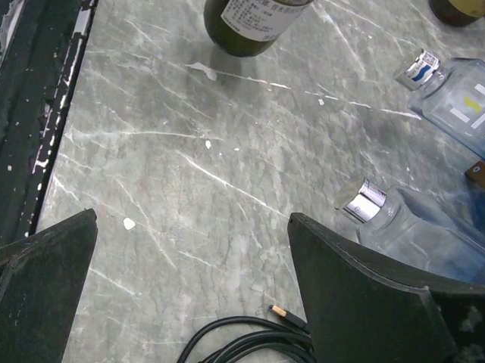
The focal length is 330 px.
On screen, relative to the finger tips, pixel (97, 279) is lower.
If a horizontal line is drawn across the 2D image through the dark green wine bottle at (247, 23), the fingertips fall below it.
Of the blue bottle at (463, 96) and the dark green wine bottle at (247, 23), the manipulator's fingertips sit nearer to the dark green wine bottle.
